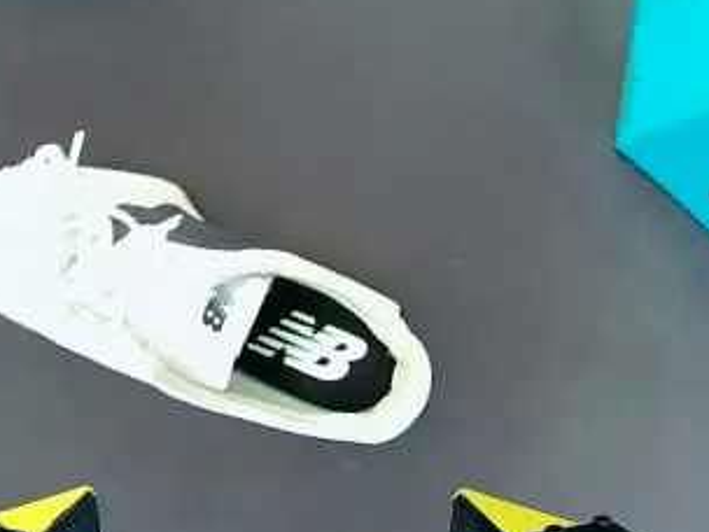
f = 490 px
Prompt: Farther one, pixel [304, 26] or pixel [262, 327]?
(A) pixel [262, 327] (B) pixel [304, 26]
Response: B

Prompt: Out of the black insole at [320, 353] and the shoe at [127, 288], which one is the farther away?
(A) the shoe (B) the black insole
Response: B

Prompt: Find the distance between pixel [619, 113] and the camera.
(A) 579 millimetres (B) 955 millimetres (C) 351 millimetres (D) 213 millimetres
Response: C

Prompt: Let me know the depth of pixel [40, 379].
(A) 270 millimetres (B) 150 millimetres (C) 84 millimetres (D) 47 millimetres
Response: A

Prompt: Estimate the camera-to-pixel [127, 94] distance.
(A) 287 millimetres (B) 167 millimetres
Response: A

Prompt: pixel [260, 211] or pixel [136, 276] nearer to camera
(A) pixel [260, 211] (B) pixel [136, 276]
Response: B

